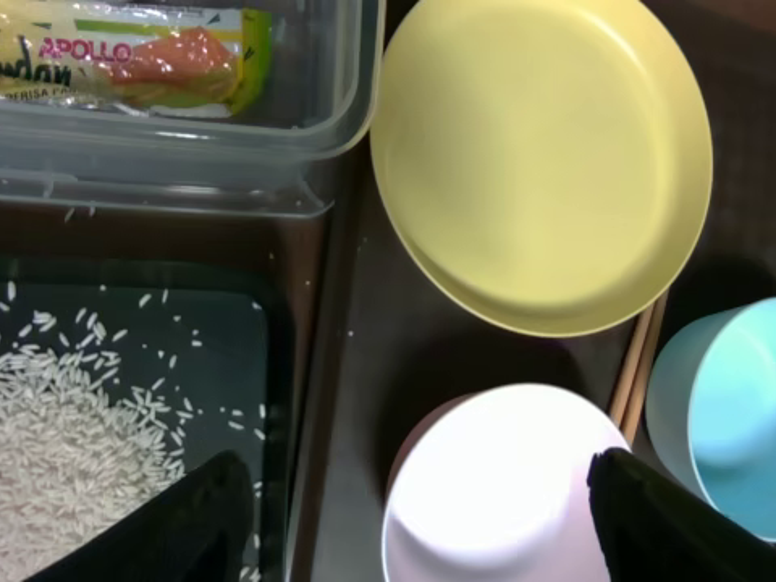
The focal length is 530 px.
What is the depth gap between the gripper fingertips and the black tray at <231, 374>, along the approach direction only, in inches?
Ignoring sideways offset, the black tray at <231, 374> is ahead of the fingertips along the gripper's pointing direction by 5 inches.
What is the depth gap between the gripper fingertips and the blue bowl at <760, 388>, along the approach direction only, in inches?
Ignoring sideways offset, the blue bowl at <760, 388> is ahead of the fingertips along the gripper's pointing direction by 7 inches.
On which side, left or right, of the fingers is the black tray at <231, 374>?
Relative to my fingers, the black tray at <231, 374> is on my left.
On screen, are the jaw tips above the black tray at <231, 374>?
No.
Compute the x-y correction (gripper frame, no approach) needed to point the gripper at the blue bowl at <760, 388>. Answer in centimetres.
The in-plane displacement from the gripper axis to the blue bowl at <760, 388> amounts to 20 centimetres right and 11 centimetres down.
